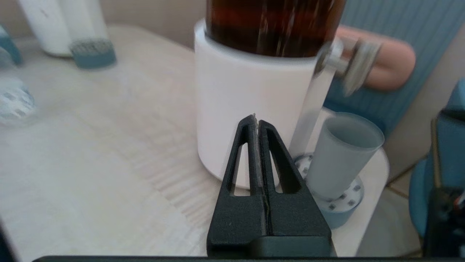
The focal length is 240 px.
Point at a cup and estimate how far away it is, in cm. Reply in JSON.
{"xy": [331, 170], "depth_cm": 32.2}
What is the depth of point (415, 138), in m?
1.074
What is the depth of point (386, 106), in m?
1.080
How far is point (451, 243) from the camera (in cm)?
42.1
